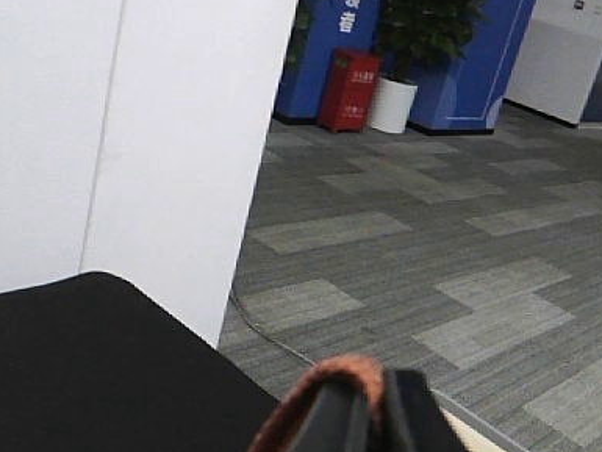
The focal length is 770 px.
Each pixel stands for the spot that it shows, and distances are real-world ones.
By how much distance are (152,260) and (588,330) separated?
7.518ft

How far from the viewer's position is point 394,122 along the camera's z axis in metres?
5.481

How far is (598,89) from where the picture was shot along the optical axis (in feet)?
21.751

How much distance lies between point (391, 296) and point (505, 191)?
6.513 ft

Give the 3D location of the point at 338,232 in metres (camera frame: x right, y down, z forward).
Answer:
(0.171, 0.029, 3.512)

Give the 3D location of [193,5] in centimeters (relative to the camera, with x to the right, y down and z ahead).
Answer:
(-17.1, -35.2, 125.6)

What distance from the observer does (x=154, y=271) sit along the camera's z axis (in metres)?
1.427

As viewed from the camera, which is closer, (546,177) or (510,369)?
(510,369)

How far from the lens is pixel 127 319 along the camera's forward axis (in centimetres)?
114.3

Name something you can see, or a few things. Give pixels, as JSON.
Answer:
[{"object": "towel", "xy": [286, 421]}]

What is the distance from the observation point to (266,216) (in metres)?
3.504

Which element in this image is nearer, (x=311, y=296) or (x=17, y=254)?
(x=17, y=254)

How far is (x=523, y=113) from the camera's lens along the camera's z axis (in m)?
7.102

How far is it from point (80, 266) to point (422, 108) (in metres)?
4.634

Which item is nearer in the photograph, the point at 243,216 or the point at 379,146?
the point at 243,216

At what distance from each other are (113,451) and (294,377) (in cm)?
149.9

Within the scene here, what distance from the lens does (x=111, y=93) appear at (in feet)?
3.930

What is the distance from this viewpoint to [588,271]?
3.756 meters
